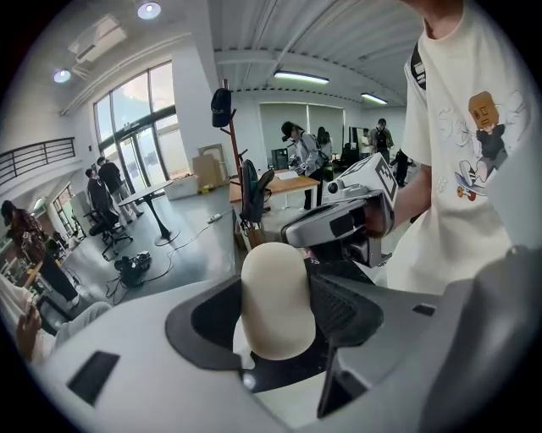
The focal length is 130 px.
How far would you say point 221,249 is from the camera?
1.326 m

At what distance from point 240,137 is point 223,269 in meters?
3.841

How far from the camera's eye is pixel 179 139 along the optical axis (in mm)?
3125

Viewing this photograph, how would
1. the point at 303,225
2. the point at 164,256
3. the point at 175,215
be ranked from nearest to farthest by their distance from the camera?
1. the point at 303,225
2. the point at 164,256
3. the point at 175,215

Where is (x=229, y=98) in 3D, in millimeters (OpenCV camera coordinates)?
(-297, -790, 672)

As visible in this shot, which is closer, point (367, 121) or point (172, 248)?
point (172, 248)

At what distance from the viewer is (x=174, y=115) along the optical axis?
8.919ft

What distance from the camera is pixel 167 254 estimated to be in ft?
4.096

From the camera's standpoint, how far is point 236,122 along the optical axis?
10.845 ft

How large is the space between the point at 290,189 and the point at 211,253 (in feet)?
3.658

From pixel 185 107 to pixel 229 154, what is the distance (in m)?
1.957

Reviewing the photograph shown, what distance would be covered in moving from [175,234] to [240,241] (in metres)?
1.036

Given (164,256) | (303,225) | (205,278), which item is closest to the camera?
(303,225)

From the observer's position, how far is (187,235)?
5.212 feet

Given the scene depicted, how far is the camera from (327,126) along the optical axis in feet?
13.603

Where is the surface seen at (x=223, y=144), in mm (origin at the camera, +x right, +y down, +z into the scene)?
(-1494, -2111, 3448)

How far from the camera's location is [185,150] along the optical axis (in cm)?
315.9

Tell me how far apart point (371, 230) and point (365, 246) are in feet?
0.080

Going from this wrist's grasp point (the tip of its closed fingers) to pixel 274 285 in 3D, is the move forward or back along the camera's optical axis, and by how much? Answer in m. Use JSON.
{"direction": "back", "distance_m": 0.023}

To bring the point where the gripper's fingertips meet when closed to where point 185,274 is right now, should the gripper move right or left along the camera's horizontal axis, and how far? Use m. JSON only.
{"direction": "left", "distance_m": 0.863}

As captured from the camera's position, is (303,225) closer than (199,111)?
Yes

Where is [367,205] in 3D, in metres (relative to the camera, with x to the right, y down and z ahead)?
(0.122, -0.012, 0.144)

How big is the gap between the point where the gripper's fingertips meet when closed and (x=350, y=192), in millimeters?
135

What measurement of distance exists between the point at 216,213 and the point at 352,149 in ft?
14.669

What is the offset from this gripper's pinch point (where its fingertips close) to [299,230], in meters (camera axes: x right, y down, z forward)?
(0.018, -0.037, 0.016)

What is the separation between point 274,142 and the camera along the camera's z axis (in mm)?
3976
